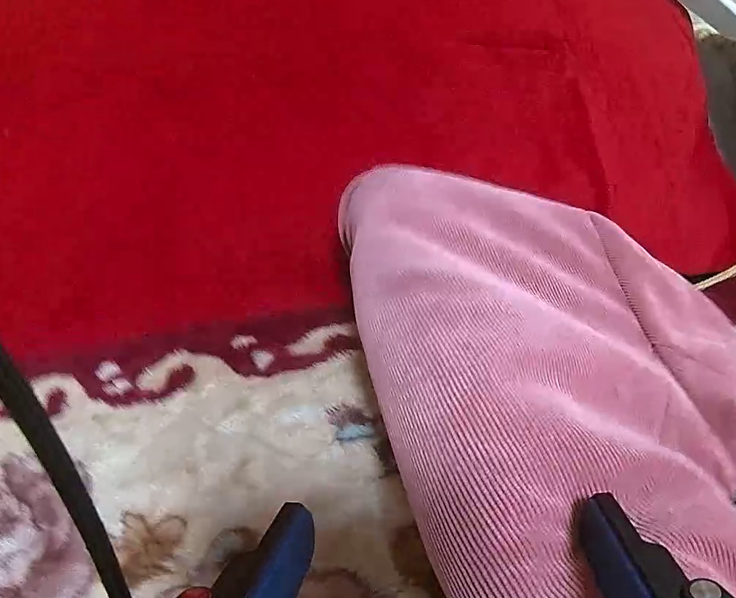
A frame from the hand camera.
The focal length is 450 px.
Operator: Next: depth of pixel (711,103) minus depth of pixel (561,554).
Robot: about 49.5 cm
Operator: Next: depth of pixel (460,107) minus depth of pixel (235,476).
Robot: about 22.2 cm
Operator: Estimate the true distance between pixel (711,103) and pixel (235,476).
Robot: about 90.9 cm
Operator: If I'm looking through this camera, how far away is pixel (210,83)?
Robot: about 40.0 cm
